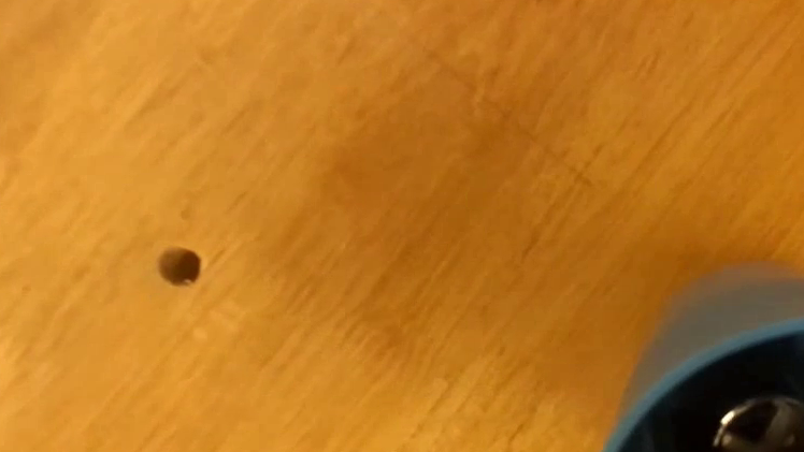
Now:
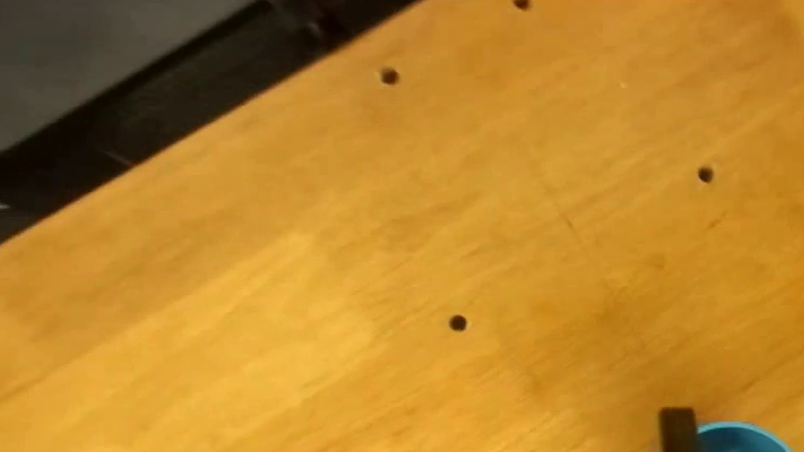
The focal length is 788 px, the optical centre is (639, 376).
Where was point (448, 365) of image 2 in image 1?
[196, 361]
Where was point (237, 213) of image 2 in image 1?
out of view
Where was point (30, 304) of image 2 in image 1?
out of view
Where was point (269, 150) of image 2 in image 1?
out of view
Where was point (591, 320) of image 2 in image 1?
[454, 161]
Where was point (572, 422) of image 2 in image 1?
[496, 385]
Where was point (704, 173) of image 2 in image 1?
out of view
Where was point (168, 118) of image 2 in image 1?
out of view
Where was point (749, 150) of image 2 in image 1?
out of view
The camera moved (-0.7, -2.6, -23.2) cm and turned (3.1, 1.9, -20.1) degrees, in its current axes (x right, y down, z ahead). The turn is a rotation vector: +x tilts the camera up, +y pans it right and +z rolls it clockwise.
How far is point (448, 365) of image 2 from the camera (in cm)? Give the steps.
Same point in image 1: (196, 361)
Lens distortion: small
Corrected for the turn = (196, 361) rotated by (-3.1, -1.9, 20.1) degrees = (189, 245)
Disparity in x = 189 - 448 = -259 px
Pixels from centre = 189 - 639 = -450 px
Depth = (focal length × move right - pixels from centre × move ahead) / disparity = (788 × (-0.7) - (-450) × (-23.2)) / (-259) = (-551.6 - 10440) / (-259) = -10991.6 / (-259) = 42.4 cm
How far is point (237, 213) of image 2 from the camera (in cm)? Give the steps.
Same point in image 1: out of view, so can't triangulate
Depth by eye ≈ 40.7 cm
